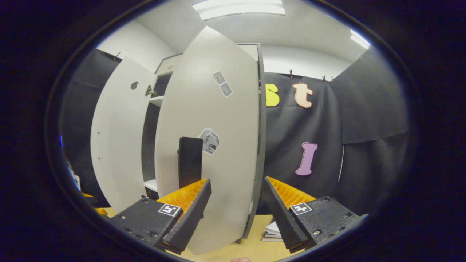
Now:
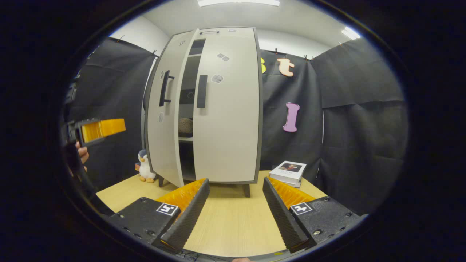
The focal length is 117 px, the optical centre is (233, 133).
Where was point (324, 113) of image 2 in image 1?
[345, 150]
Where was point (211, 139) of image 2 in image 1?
hidden
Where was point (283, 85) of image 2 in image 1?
[299, 120]
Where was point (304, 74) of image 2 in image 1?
[324, 103]
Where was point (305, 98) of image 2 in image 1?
[324, 133]
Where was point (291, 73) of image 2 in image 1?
[309, 103]
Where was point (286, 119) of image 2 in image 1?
[300, 162]
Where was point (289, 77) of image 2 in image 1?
[307, 108]
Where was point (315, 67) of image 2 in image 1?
[335, 91]
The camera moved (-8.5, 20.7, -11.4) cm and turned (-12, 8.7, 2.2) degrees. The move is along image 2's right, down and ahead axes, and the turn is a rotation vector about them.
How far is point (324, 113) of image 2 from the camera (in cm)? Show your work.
Same point in image 1: (345, 150)
Lens distortion: too large to triangulate
Depth ≈ 86.7 cm
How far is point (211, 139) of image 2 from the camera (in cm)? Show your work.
Same point in image 1: hidden, so can't triangulate
Depth ≈ 43.2 cm
